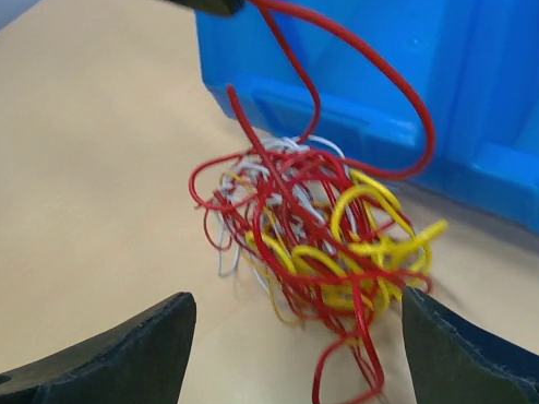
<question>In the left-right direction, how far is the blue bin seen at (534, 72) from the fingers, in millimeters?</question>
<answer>Estimate: 115mm right.</answer>
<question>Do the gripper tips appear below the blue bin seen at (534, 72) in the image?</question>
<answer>Yes.</answer>
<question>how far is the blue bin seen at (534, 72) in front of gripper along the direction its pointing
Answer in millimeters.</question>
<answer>Something like 119mm.</answer>
